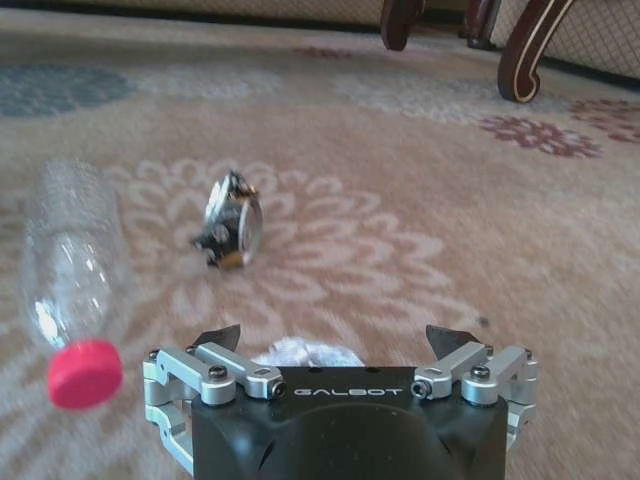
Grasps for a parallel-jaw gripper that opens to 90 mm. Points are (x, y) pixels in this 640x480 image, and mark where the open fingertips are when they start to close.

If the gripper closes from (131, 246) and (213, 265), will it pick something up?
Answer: No

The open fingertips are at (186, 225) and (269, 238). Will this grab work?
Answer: Yes

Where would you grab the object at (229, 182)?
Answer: [[197, 216], [265, 228]]

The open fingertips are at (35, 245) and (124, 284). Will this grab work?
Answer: No

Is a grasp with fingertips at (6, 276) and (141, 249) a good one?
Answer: Yes

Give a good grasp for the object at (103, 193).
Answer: [[2, 279], [143, 250]]

